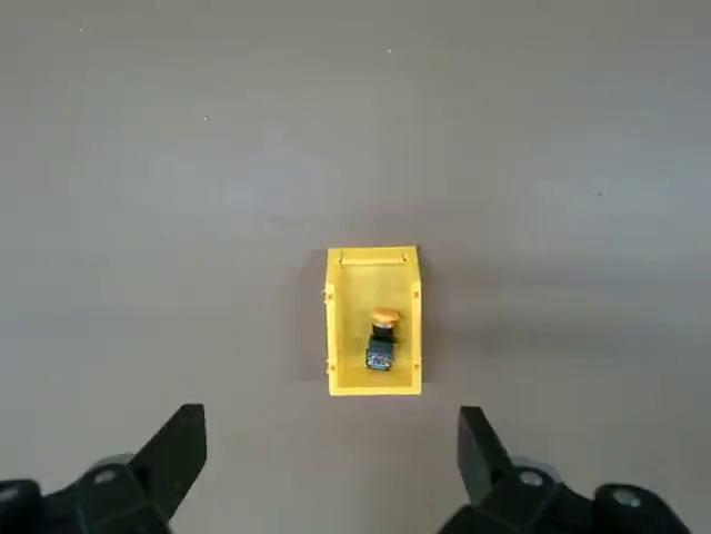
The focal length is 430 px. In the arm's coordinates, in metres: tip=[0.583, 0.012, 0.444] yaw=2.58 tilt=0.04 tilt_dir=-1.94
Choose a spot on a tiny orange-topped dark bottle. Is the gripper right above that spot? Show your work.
Tiny orange-topped dark bottle: at (380, 339)
Going straight down, the gripper lands at: (359, 282)
Error right in the picture ≈ 0.029 m
Error up in the picture ≈ -0.076 m
Picture right, in the arm's axes = (cos(yaw), sin(yaw)) = (cos(2.58), sin(2.58)) = (-0.846, 0.533)
Picture up, in the arm's axes = (-sin(yaw), cos(yaw)) = (-0.533, -0.846)
Move = error right × picture right + error up × picture up = 0.029 × (-0.846, 0.533) + (-0.076) × (-0.533, -0.846) = (0.016, 0.080) m
New position = tip + move = (0.583, 0.012) + (0.016, 0.080) = (0.599, 0.092) m
Distance to move = √(0.016² + 0.080²) = 0.082 m
Lined up (within 0.02 m)? 0.082 ≥ 0.02, so no
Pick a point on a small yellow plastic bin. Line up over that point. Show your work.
Small yellow plastic bin: at (374, 384)
Going straight down, the gripper lands at: (359, 282)
Error right in the picture ≈ 0.021 m
Error up in the picture ≈ -0.127 m
Picture right, in the arm's axes = (cos(yaw), sin(yaw)) = (cos(2.58), sin(2.58)) = (-0.846, 0.533)
Picture up, in the arm's axes = (-sin(yaw), cos(yaw)) = (-0.533, -0.846)
Move = error right × picture right + error up × picture up = 0.021 × (-0.846, 0.533) + (-0.127) × (-0.533, -0.846) = (0.050, 0.119) m
New position = tip + move = (0.583, 0.012) + (0.050, 0.119) = (0.633, 0.131) m
Distance to move = √(0.050² + 0.119²) = 0.129 m
Lined up before moving (within 0.02 m)? 0.129 ≥ 0.02, so no
